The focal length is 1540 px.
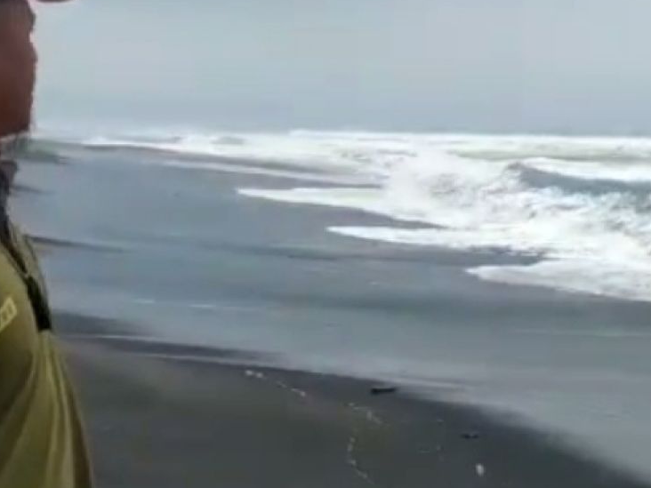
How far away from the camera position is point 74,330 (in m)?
14.0

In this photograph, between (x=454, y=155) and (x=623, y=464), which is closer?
(x=623, y=464)

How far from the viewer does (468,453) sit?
32.3 feet

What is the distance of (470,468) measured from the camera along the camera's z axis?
9.50 m

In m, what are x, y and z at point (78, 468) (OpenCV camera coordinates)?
(-0.33, 0.30, 2.04)

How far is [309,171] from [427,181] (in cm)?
614

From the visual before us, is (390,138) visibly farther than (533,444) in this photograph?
Yes

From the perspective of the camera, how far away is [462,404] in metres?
11.4

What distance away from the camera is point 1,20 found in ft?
6.39

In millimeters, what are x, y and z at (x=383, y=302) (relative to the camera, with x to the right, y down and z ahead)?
(641, 646, 16973)

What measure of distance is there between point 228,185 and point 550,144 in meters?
24.6

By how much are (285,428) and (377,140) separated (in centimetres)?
5933

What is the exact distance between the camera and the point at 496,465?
960 cm

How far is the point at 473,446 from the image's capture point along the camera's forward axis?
10007 millimetres

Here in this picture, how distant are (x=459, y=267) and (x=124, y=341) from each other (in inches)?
335

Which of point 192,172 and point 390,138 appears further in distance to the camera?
point 390,138

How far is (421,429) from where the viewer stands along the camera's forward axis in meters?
10.3

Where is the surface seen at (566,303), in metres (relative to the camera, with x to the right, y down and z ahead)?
(2.69, 0.66, 17.23)

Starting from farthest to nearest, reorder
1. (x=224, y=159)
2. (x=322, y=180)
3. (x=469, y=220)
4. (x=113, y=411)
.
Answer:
(x=224, y=159) > (x=322, y=180) > (x=469, y=220) > (x=113, y=411)

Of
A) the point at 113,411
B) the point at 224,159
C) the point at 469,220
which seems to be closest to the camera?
the point at 113,411

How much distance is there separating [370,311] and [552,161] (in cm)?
3033

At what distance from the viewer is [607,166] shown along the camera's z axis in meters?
43.2

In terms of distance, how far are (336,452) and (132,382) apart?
2.46 metres
